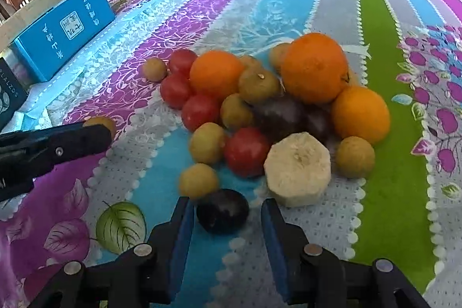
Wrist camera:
the pale peeled chunk @ (x=298, y=168)_width: 3.3 centimetres
sensor-to-dark plum @ (x=223, y=210) distance: 11.2 centimetres
